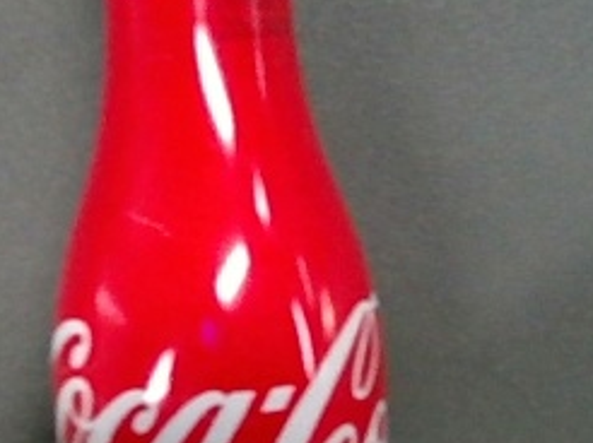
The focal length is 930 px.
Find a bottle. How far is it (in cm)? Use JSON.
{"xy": [218, 374], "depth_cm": 12.8}
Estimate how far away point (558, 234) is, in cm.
16.5
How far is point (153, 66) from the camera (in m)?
0.134
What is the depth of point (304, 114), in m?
0.140
